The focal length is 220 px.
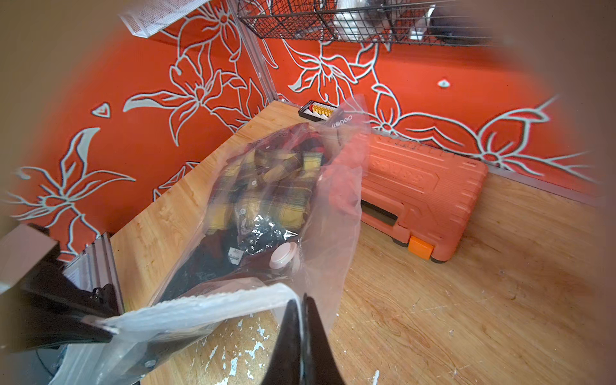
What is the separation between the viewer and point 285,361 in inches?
2.46

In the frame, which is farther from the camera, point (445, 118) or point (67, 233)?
point (67, 233)

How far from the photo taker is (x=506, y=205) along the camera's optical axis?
0.383 meters

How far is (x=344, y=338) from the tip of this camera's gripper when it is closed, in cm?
30.4

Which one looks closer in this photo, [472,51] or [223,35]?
[472,51]

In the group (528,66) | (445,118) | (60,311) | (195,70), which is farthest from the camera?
(195,70)

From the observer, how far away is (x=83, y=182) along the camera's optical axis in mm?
595

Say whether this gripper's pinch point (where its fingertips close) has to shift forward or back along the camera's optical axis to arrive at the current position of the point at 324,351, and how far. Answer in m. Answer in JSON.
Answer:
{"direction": "back", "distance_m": 0.029}

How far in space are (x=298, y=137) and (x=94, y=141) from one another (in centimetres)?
55.2

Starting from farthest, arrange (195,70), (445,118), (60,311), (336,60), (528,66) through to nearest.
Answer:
(195,70), (336,60), (445,118), (528,66), (60,311)

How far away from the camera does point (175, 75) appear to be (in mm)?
650

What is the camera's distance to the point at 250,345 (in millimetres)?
374

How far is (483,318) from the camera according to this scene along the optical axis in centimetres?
30.5

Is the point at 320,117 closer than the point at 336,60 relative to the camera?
No

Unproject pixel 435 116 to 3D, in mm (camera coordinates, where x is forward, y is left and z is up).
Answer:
(480, -298, 150)

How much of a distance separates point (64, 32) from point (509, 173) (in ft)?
3.211

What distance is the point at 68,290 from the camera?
0.182 meters

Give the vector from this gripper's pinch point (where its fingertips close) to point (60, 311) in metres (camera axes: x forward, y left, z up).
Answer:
(0.085, 0.203, -0.046)

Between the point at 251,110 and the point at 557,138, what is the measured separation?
83.5 cm

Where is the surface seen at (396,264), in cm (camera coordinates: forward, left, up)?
(38.0, -16.7, -12.5)

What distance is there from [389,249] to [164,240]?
0.568 metres

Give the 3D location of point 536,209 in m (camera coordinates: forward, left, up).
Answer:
(0.365, -0.399, -0.034)

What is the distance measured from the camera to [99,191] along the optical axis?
0.627m

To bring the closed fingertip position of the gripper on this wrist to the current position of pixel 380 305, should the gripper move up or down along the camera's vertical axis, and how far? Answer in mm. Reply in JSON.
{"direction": "down", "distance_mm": 127}

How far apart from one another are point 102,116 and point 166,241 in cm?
35.2

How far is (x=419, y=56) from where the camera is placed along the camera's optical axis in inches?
16.89

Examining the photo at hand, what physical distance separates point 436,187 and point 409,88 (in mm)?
233
